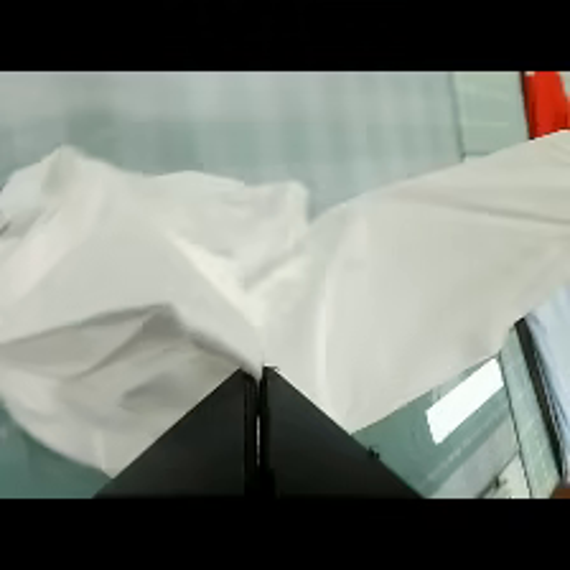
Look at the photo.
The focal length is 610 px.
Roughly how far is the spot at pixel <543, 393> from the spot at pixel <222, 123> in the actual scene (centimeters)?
About 73 cm.
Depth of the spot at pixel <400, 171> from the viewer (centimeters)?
Its depth is about 73 cm.
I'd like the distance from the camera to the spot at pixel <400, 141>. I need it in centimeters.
Somewhere near 73 cm.
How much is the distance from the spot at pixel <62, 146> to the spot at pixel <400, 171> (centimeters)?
Just about 44 cm.
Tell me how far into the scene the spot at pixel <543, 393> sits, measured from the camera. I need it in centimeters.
The camera is 98 cm from the spot at pixel <543, 393>.
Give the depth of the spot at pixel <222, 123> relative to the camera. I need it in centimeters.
About 52 cm from the camera.
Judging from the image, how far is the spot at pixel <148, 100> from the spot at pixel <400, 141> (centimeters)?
37 cm
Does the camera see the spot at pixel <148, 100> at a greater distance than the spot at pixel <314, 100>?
No.
